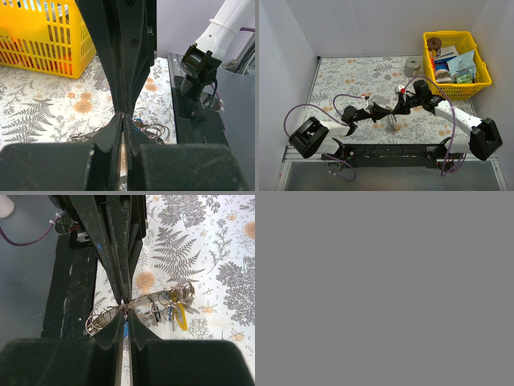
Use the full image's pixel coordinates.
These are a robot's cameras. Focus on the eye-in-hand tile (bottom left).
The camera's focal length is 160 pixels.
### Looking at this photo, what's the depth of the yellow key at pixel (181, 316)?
28.6 cm

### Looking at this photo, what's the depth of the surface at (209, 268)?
30.2 cm

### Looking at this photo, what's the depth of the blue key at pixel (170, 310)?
29.5 cm

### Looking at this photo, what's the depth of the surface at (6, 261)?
47.5 cm

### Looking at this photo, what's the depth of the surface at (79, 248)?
41.1 cm

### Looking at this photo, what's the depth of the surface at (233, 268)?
29.1 cm

